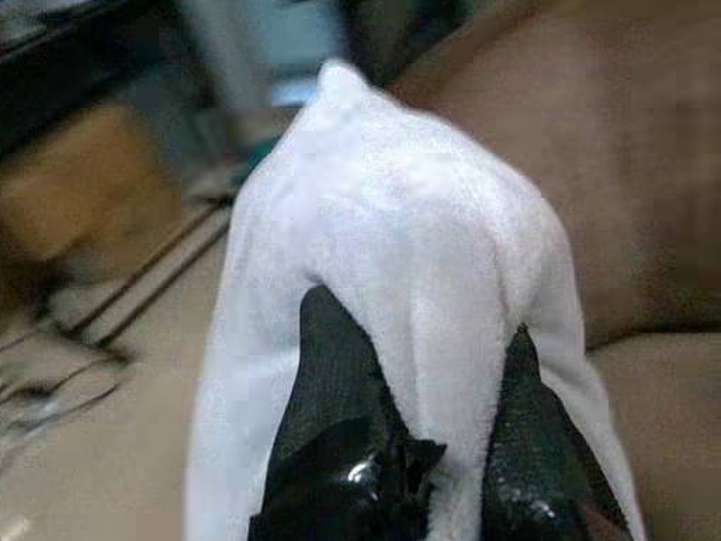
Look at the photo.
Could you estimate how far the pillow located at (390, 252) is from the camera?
6.8 centimeters.
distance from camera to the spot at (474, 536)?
5.7 centimeters.
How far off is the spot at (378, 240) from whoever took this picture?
7.0 centimeters.
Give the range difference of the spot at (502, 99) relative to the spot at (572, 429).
43.2 centimeters.
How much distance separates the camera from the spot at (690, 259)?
52.2 centimeters.
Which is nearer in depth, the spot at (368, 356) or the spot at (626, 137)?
The spot at (368, 356).
